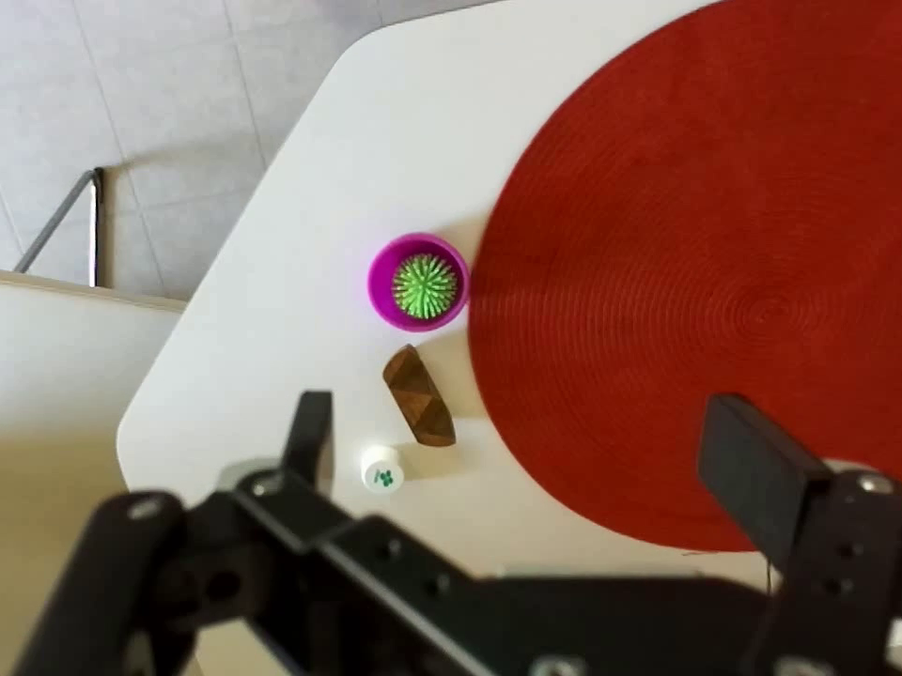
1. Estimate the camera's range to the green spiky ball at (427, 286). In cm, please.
39.7 cm
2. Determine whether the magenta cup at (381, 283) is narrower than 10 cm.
Yes
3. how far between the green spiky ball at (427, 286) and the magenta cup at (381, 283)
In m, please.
0.026 m
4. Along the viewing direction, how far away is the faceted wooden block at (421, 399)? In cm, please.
43.6 cm
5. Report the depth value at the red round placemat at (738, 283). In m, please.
0.420 m
